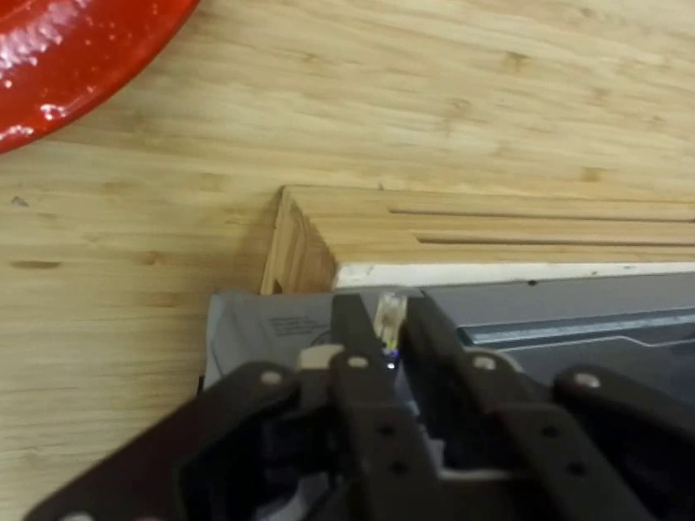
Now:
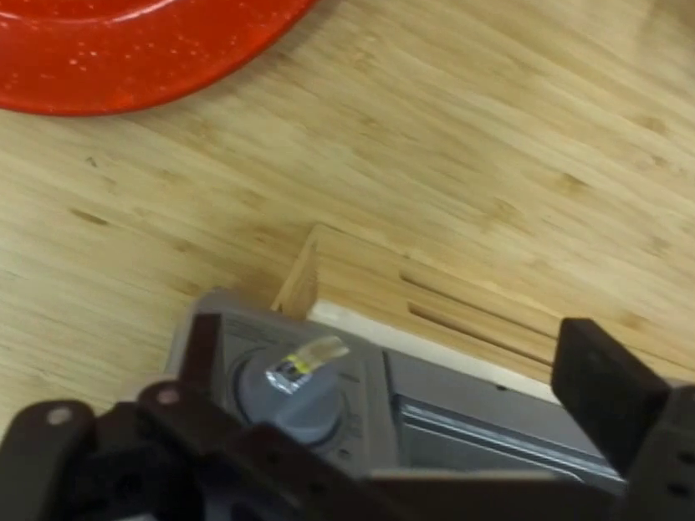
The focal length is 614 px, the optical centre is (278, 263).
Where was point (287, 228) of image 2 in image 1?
[254, 200]
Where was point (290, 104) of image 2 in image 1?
[224, 66]
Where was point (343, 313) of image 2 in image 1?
[369, 268]
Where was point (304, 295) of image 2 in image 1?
[310, 264]
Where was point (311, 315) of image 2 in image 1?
[338, 282]
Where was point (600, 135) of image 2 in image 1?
[530, 2]
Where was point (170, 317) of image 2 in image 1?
[156, 337]
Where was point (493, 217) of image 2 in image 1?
[451, 117]
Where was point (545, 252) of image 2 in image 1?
[505, 137]
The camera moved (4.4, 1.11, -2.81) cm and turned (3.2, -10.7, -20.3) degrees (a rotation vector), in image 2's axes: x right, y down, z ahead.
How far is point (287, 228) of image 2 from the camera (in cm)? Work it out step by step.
Same point in image 1: (254, 200)
Lens distortion: small
Without the rotation = (254, 200) rotated by (-3.2, 10.7, 20.3) degrees = (384, 249)
Parallax in x = 384 - 287 = 97 px
Pixels from centre = 384 - 278 = 106 px
Depth = (focal length · move right - pixels from centre · move ahead) / parallax = (614 · 4.4 - 106 · (-2.81)) / 97 = (2701.6 - (-297.86)) / 97 = 2999.46 / 97 = 30.9 cm
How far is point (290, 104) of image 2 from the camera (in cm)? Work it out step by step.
Same point in image 1: (224, 66)
Lens distortion: small
Without the rotation = (224, 66) rotated by (-3.2, 10.7, 20.3) degrees = (402, 114)
Parallax in x = 402 - 290 = 112 px
Pixels from centre = 402 - 278 = 124 px
Depth = (focal length · move right - pixels from centre · move ahead) / parallax = (614 · 4.4 - 124 · (-2.81)) / 112 = (2701.6 - (-348.44)) / 112 = 3050.04 / 112 = 27.2 cm
